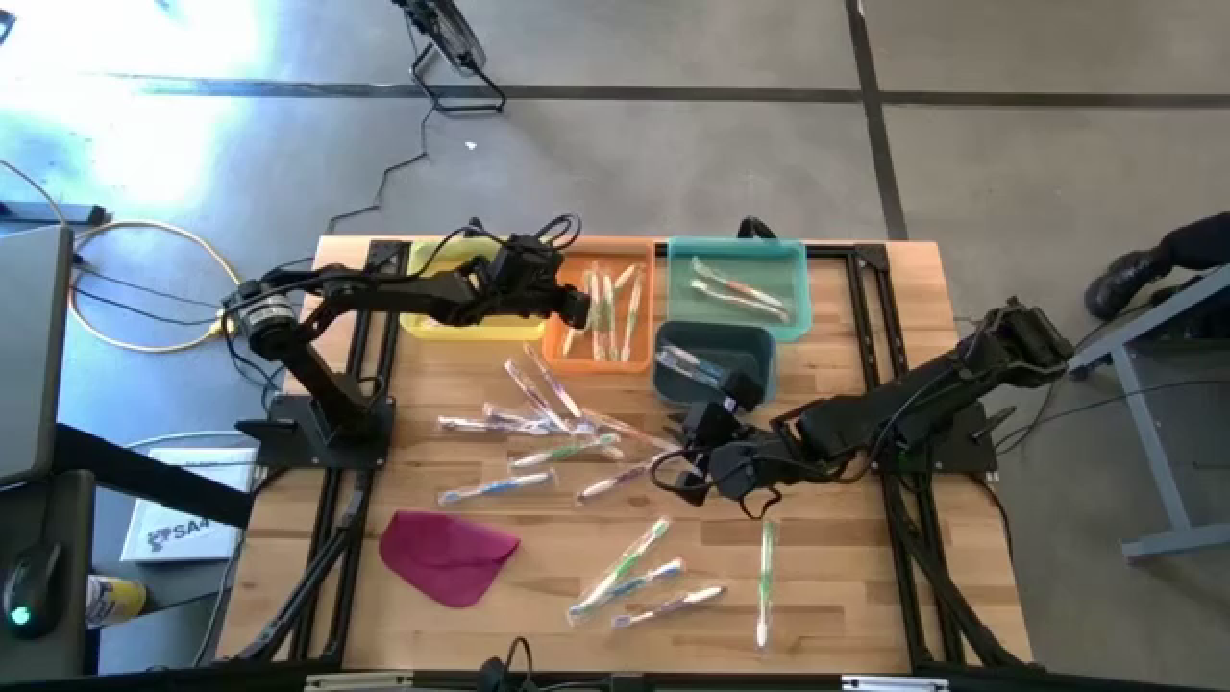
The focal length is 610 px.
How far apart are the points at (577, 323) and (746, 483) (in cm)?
39.1
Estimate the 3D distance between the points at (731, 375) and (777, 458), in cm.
16.7
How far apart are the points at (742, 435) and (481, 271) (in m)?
0.432
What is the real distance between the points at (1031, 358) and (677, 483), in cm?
42.8
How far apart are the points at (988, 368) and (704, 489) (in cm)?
35.5
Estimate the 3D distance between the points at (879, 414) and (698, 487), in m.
0.238
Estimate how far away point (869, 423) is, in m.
0.677
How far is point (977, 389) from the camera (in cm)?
77.7
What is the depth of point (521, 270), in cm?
87.1
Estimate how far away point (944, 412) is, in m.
0.848
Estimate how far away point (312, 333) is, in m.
0.706
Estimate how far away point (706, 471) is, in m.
0.800
